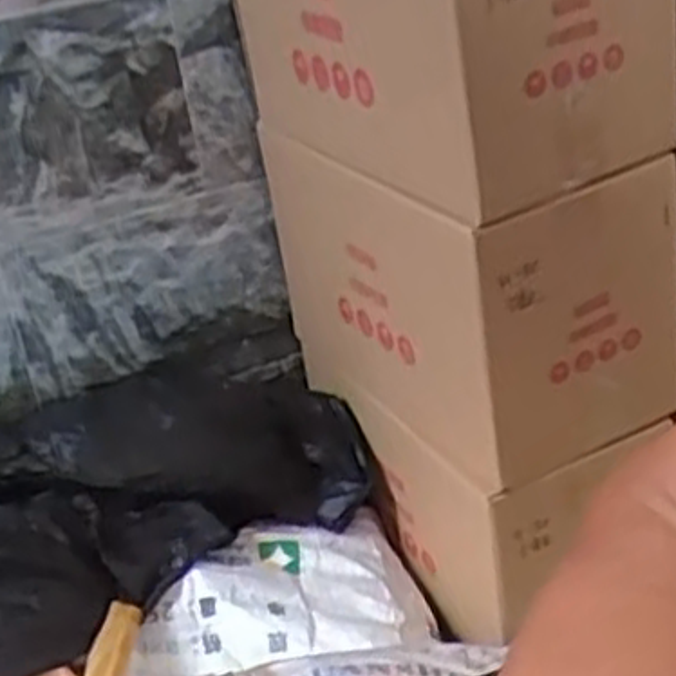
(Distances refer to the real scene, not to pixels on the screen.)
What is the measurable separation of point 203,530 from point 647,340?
0.439 meters

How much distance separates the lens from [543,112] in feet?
2.808

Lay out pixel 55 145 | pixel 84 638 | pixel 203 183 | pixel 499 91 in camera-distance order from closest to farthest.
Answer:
pixel 499 91 → pixel 84 638 → pixel 55 145 → pixel 203 183

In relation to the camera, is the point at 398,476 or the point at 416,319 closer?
the point at 416,319

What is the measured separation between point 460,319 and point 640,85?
24.9 centimetres

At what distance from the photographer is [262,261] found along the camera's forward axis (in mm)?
1289

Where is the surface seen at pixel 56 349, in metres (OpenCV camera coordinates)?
(-0.278, 0.012, 1.160)

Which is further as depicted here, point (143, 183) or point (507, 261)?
point (143, 183)

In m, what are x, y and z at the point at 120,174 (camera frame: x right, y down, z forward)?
(-0.217, -0.163, 1.173)

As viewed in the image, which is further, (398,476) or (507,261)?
(398,476)

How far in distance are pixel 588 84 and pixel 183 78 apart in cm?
49.7

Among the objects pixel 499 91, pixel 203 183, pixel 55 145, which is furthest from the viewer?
pixel 203 183

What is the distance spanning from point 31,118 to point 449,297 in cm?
43.0

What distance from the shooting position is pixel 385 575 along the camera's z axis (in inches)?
44.42

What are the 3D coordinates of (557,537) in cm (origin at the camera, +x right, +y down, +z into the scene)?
(19.2, 17.5, 100.4)

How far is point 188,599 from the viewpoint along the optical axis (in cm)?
104.8

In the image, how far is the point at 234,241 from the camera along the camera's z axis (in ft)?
4.176

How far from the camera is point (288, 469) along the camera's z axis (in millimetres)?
1150

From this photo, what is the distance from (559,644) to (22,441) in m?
0.811

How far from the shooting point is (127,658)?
1.006m

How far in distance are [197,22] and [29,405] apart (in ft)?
1.425

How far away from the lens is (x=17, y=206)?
1.110 m

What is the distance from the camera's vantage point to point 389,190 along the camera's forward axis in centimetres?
103.5
